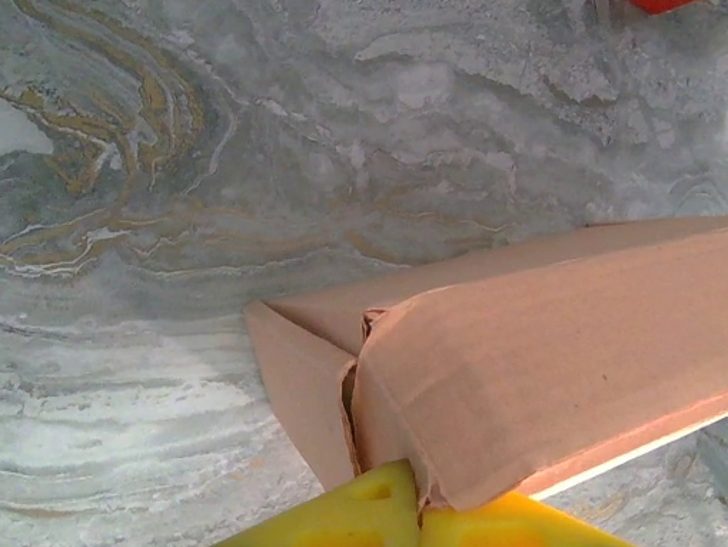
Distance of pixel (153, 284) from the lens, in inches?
7.1
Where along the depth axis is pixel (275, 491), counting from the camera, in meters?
0.202
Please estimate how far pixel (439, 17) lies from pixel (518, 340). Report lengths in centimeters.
16.1
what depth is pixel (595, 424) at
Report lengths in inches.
2.9
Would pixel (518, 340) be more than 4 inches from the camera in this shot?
No.
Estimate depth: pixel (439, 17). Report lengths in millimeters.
205
